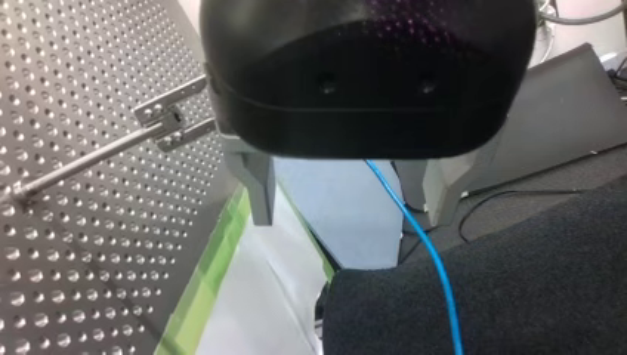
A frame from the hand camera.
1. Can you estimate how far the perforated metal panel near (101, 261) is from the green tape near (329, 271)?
589 millimetres.
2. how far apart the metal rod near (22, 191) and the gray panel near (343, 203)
763 millimetres.
